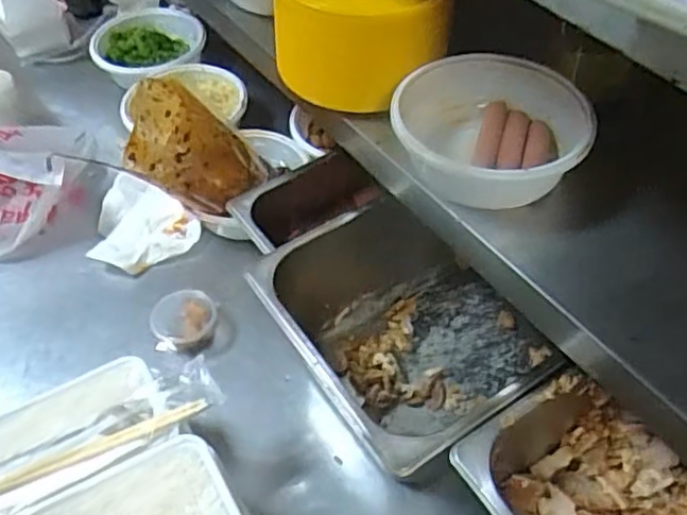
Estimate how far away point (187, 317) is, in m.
0.747
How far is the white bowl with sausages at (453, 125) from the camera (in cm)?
59.7
